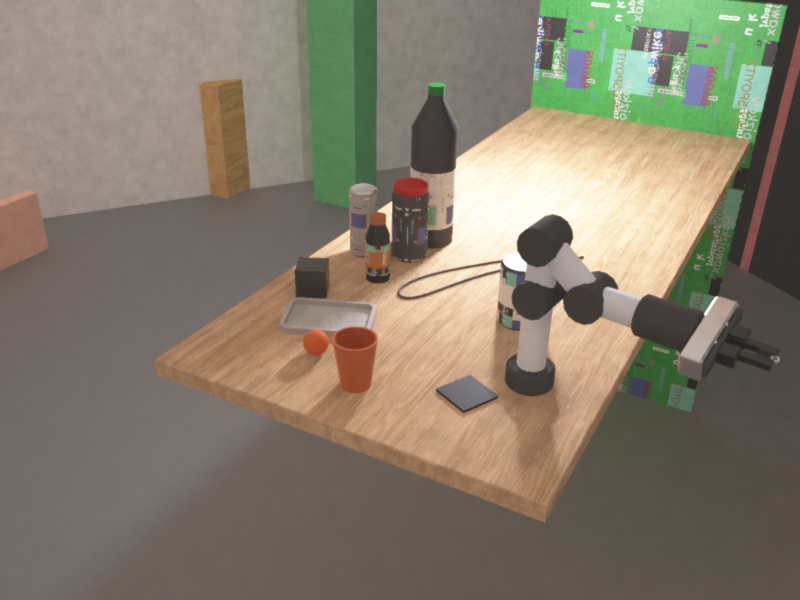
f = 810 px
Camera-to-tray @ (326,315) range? 4.5 feet
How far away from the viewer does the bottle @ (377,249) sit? 4.7 feet
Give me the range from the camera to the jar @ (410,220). 4.9 feet
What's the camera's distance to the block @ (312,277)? 4.6 feet
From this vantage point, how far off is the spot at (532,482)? 3.3 feet
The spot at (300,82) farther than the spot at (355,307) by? 9.2 feet
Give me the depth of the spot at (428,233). 5.2 feet
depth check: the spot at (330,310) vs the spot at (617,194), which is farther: the spot at (617,194)
